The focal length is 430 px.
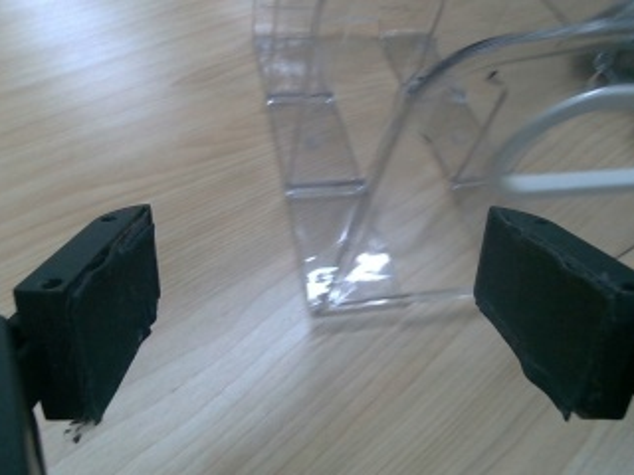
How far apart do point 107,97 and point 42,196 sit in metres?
0.084

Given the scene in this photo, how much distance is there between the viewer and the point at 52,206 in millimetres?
218

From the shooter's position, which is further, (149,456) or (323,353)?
(323,353)

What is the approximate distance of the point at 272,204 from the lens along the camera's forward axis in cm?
24.0

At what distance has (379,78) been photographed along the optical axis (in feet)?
1.046

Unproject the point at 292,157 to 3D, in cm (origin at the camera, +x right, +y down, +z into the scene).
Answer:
(-1.5, -4.9, 26.2)

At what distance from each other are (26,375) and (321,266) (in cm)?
16.3

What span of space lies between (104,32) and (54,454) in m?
0.281

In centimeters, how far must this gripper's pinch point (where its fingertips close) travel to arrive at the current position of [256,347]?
10.6

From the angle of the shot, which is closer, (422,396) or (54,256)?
(54,256)

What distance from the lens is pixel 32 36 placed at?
11.44 inches

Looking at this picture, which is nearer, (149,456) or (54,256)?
(54,256)

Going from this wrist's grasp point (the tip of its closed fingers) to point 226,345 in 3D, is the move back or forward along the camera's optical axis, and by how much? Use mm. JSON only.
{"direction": "forward", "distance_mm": 85}

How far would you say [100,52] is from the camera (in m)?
0.292

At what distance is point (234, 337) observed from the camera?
0.195 m

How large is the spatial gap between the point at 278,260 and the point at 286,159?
71 mm

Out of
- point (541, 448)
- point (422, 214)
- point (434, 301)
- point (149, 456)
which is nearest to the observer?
point (149, 456)

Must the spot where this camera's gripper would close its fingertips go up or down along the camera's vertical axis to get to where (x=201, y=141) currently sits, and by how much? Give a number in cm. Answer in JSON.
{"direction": "up", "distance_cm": 5.4}

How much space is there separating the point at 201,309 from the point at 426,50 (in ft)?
0.906

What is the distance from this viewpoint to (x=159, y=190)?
0.768 feet

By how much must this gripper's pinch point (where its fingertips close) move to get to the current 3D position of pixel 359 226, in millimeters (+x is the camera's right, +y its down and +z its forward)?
(25, -1, 133)

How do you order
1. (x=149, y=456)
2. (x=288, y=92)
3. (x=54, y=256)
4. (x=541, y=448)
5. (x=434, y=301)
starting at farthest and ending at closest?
(x=288, y=92)
(x=434, y=301)
(x=541, y=448)
(x=149, y=456)
(x=54, y=256)

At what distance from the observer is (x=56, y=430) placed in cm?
16.4

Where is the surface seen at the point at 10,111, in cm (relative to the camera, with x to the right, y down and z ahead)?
(-18.7, -7.7, 25.0)

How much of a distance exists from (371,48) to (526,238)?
0.290 m

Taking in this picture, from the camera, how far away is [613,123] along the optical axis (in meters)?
0.326

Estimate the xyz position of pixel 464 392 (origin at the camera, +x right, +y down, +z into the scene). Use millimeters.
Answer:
(66, 70, 198)
